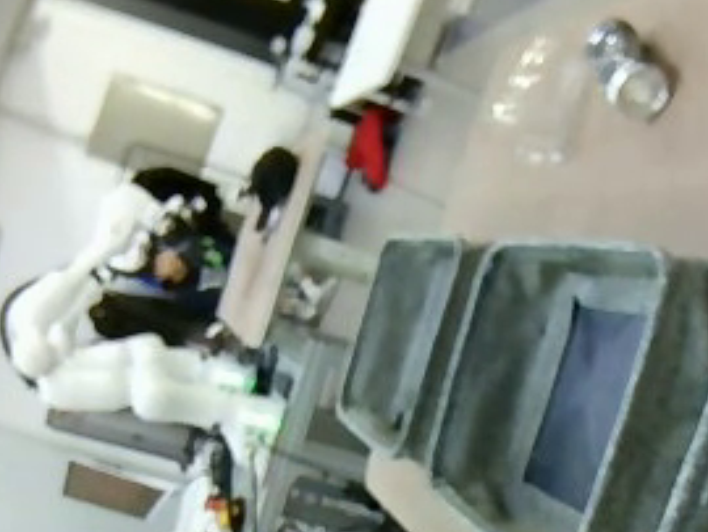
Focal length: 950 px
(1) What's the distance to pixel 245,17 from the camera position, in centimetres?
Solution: 629.3 cm
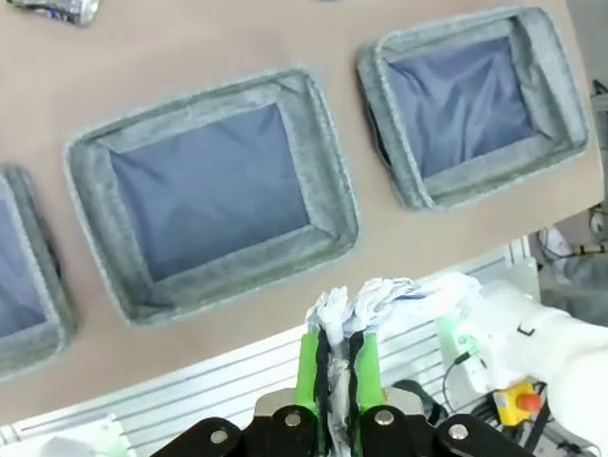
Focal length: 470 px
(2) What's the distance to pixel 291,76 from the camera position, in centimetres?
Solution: 51.4 cm
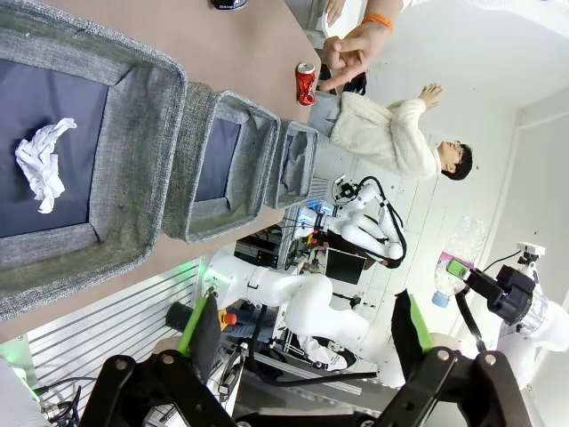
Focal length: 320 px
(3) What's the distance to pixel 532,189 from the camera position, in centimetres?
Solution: 247.2 cm
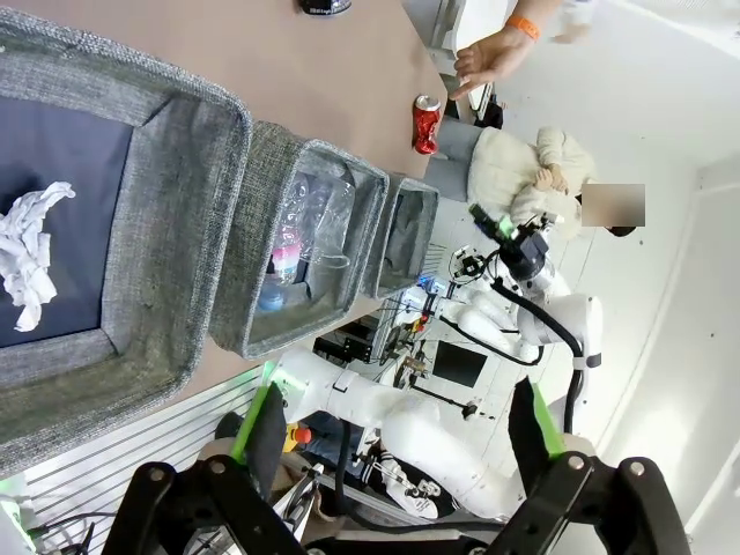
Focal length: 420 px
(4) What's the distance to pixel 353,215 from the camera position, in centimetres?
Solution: 61.4 cm
